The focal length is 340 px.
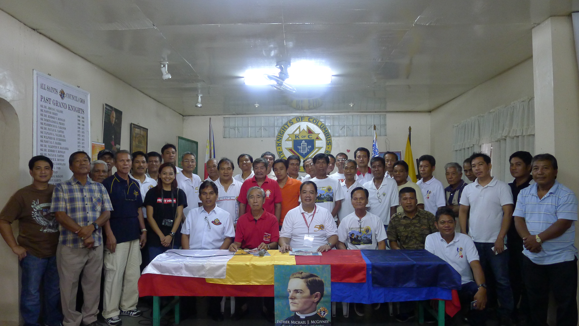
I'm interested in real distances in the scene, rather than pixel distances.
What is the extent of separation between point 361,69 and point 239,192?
2.57 m

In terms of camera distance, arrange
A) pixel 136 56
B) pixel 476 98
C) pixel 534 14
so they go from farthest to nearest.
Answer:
pixel 476 98 > pixel 136 56 > pixel 534 14

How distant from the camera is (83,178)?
3.31m

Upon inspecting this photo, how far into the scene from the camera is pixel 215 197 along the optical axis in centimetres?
354

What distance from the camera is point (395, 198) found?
4.07 meters

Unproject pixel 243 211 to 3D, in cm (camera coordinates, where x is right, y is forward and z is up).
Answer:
(-52, 390, -55)

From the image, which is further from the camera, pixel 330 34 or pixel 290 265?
pixel 330 34

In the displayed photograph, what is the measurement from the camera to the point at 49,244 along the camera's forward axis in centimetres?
322

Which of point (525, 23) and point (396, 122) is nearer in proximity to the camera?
point (525, 23)

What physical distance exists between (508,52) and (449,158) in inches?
127

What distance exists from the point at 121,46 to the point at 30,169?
1.77 m

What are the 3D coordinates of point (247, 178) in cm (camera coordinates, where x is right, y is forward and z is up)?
(-55, 455, -20)

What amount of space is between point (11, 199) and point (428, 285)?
3.70m

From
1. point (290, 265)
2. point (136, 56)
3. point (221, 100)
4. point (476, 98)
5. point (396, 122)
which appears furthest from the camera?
point (396, 122)

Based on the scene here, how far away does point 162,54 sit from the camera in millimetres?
4391

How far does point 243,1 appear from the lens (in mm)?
3064

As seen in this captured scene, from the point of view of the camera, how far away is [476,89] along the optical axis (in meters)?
6.01

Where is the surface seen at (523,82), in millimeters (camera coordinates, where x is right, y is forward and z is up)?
(3194, 4668, 1100)

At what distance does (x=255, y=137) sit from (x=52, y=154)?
5.25 metres

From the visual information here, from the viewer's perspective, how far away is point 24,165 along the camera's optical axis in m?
3.37

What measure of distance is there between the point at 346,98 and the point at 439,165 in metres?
2.79

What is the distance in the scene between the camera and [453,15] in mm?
3365

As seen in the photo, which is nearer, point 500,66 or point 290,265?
point 290,265
